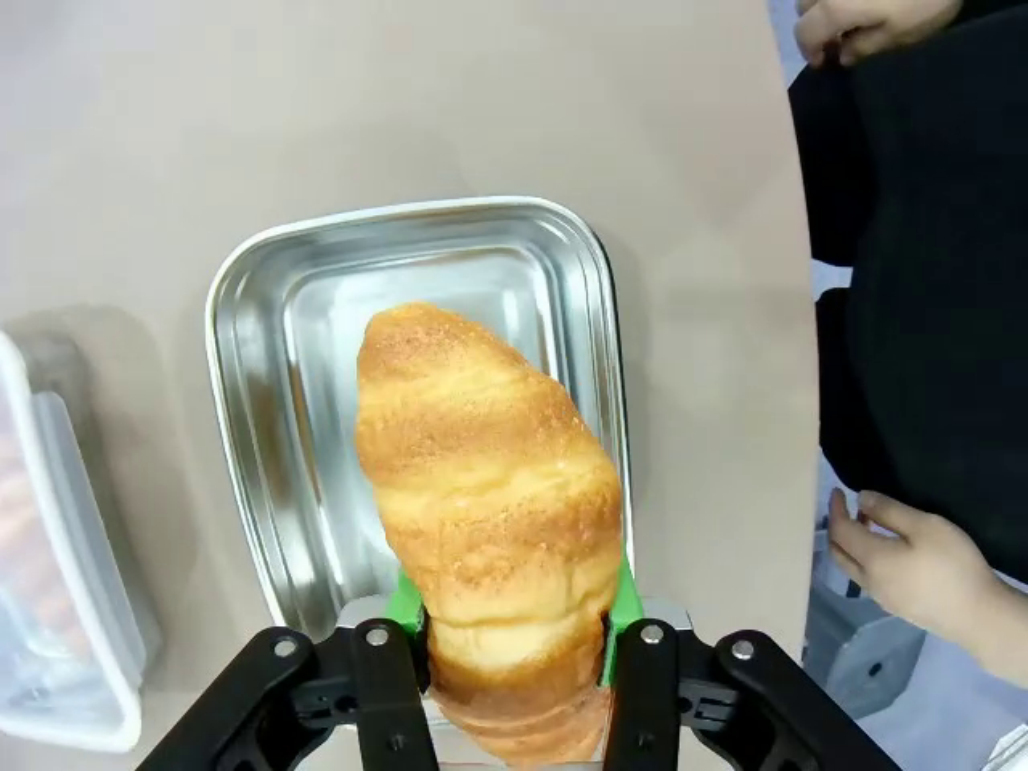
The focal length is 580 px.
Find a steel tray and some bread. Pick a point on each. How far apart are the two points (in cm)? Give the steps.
Steel tray: at (257, 418), depth: about 18.5 cm
Bread: at (482, 482), depth: about 10.6 cm
Difference across the image: about 8.2 cm
Depth difference = 18.5 - 10.6 = 7.9 cm
Straight-line distance = sqrt(difference across the image^2 + depth difference^2) = sqrt(8.2^2 + 7.9^2) = 11.4 cm
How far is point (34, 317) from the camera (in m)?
0.20
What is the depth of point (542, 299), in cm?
22.2
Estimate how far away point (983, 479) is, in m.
0.23
